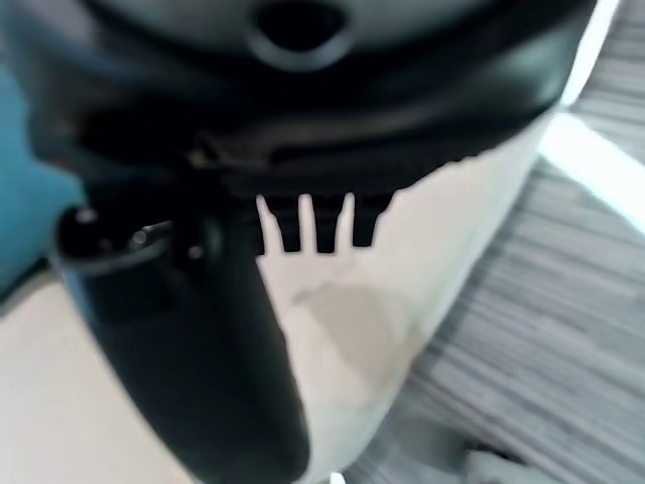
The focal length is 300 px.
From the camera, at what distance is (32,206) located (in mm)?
330

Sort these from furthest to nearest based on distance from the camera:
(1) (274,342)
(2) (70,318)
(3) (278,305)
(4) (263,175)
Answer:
1. (2) (70,318)
2. (3) (278,305)
3. (1) (274,342)
4. (4) (263,175)

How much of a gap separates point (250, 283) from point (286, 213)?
0.174 ft

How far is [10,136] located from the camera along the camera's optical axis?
0.311 metres

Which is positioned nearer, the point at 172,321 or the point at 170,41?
the point at 170,41

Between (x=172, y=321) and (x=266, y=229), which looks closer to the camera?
(x=172, y=321)

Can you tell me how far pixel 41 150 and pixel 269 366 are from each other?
0.068m

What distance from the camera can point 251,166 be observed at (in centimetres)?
6.0

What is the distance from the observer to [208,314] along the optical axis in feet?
0.219

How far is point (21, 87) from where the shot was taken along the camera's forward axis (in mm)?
49

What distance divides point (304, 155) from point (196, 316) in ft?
0.134

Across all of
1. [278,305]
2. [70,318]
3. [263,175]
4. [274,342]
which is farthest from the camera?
[70,318]

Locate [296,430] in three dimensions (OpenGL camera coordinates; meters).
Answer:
(-0.008, -0.055, -0.095)

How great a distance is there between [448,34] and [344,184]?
0.107 ft

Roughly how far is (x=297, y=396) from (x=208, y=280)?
0.179ft

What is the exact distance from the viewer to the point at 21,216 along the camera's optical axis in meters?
0.326

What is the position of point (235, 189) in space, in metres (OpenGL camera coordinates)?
(-0.020, 0.014, -0.069)

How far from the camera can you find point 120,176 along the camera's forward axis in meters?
0.059

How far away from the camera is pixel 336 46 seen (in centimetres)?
4.4

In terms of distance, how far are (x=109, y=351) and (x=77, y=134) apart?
0.044 m

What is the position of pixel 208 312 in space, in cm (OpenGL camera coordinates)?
(-2.5, -1.3, -6.7)

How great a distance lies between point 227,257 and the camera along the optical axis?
6.9cm

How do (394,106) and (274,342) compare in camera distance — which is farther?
(274,342)
